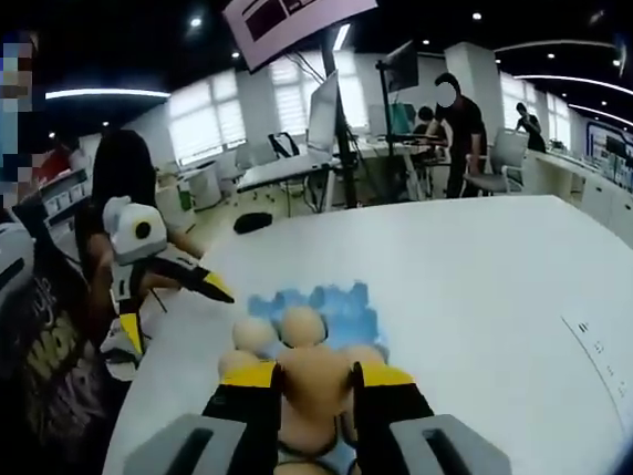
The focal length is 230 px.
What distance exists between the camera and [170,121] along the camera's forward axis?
11.380 feet

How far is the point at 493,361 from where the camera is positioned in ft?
0.542

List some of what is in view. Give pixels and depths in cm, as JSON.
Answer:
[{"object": "white table", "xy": [490, 301], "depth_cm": 23.8}, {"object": "blue tray", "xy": [341, 303], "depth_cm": 25.0}]

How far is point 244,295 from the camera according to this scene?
34.0cm

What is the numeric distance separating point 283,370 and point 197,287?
0.215 meters

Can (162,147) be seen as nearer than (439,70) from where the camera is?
No

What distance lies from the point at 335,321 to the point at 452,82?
86.39 inches

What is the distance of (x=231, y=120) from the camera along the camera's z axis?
11.877 ft

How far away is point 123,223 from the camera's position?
21.6 centimetres

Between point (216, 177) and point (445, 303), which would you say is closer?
point (445, 303)

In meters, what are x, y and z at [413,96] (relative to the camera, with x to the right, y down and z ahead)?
(1.704, -2.535, 3.360)

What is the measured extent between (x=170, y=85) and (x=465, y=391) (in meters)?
5.250

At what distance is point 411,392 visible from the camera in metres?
0.067

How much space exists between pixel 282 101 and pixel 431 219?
12.997ft

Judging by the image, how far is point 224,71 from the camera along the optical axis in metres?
3.218

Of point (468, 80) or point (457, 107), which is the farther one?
point (468, 80)

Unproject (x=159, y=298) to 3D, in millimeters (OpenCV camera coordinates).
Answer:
(-299, 111, 363)

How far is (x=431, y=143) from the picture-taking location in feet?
6.022
